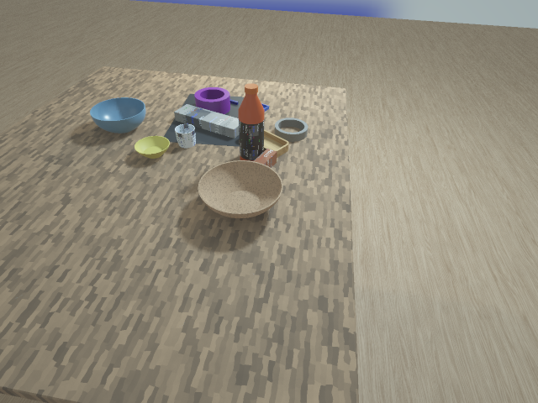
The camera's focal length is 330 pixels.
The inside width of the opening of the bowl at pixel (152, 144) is 0.084 meters.
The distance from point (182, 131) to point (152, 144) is 0.088 meters.
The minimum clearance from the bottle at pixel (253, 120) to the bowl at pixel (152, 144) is 0.181 meters.
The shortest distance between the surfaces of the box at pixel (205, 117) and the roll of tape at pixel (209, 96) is 0.010 meters.
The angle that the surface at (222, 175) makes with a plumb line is 39 degrees.
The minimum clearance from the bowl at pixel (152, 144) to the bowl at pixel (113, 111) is 0.071 meters.
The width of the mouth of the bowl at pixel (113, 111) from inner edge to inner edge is 0.141 meters.
